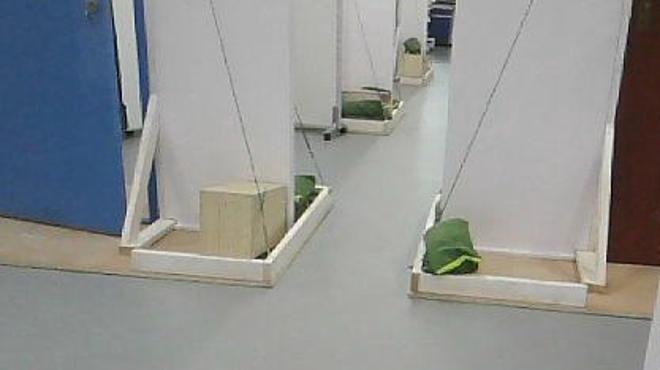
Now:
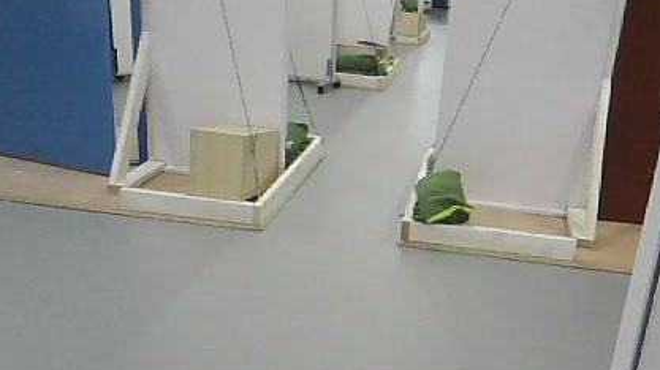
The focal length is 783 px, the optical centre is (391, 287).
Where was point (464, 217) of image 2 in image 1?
[473, 267]
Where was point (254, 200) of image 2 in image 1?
[263, 256]
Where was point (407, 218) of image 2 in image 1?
[417, 270]
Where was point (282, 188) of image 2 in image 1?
[291, 243]
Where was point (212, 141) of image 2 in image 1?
[221, 200]
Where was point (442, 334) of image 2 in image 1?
out of view
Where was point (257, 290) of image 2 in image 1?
[269, 350]
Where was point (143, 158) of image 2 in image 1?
[154, 217]
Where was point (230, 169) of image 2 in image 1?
[239, 228]
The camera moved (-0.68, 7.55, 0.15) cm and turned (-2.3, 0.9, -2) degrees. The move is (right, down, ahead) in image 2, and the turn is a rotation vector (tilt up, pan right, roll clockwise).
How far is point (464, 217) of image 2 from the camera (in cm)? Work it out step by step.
Same point in image 1: (473, 267)
Lens distortion: small
Corrected for the turn = (473, 267) rotated by (2.3, -0.9, 2) degrees = (462, 238)
Shift in y = 238 - 217 = 21 px
Pixels from centre = 238 - 287 = -49 px
Depth = (focal length * move down - pixels from centre * move ahead) / shift = (783 * 7.55 - (-49) * 0.15) / 21 = (5911.65 - (-7.35)) / 21 = 5919 / 21 = 281.9 cm
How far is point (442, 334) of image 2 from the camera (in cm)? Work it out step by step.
Same point in image 1: out of view, so can't triangulate
Estimated depth ~ 222.7 cm
